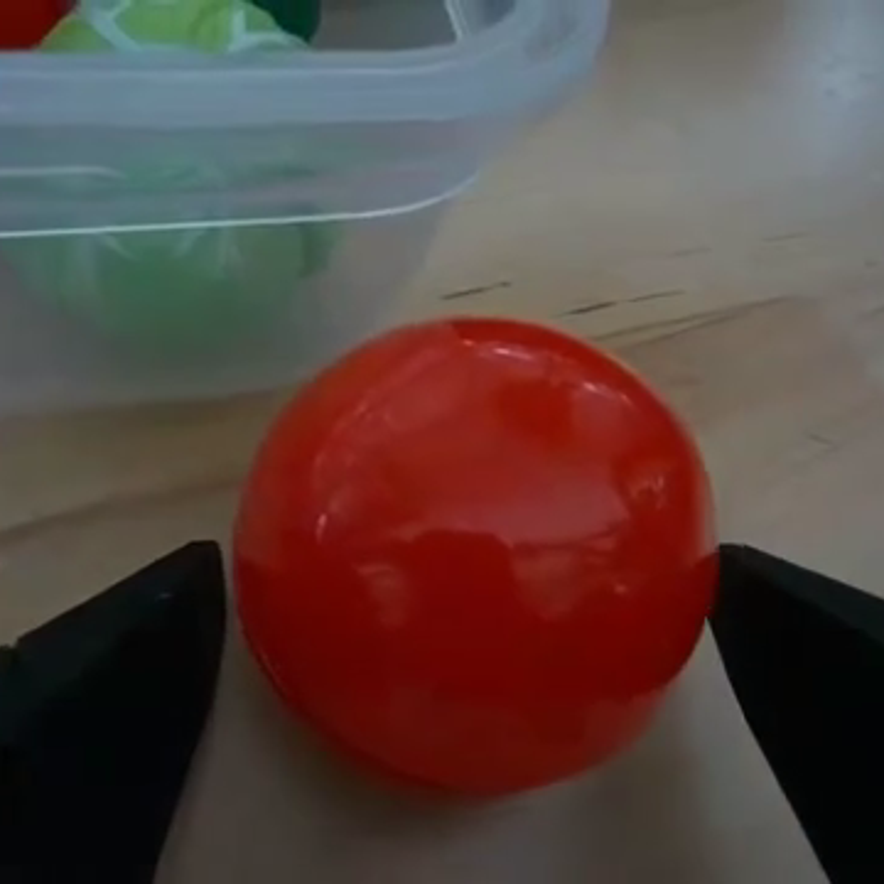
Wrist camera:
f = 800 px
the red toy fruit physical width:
0.054 m
